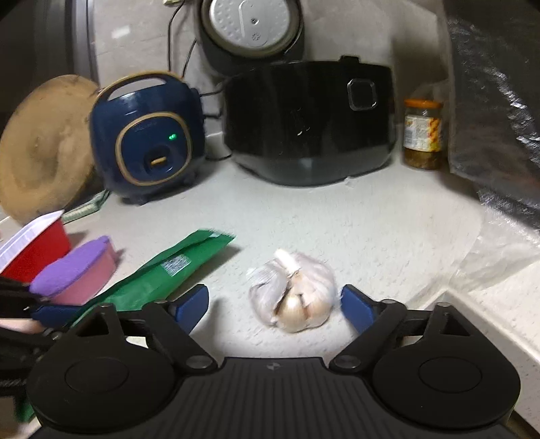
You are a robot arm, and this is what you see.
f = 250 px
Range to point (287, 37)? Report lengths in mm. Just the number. 487
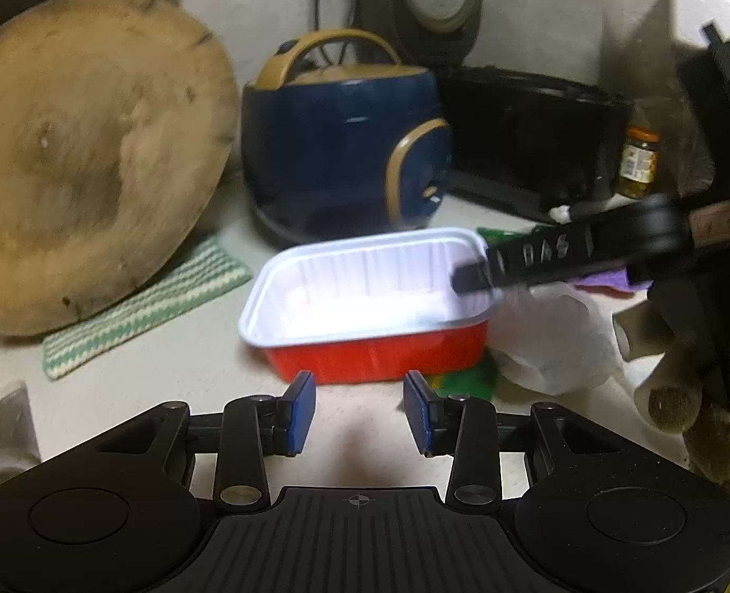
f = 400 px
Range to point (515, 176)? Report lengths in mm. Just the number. 451
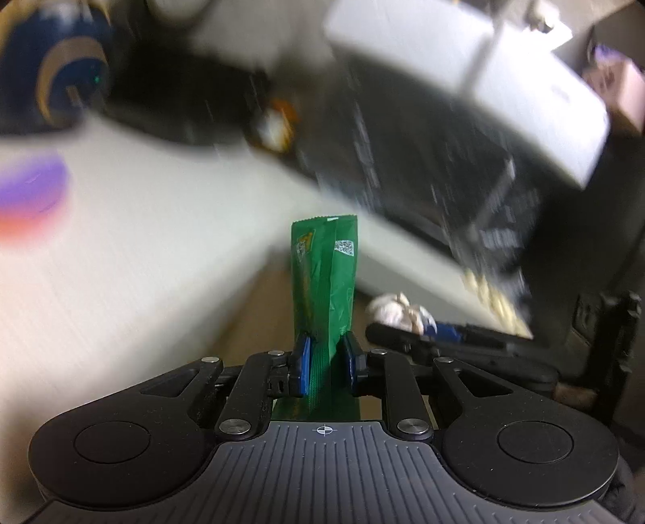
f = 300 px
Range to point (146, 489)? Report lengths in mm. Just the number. 39
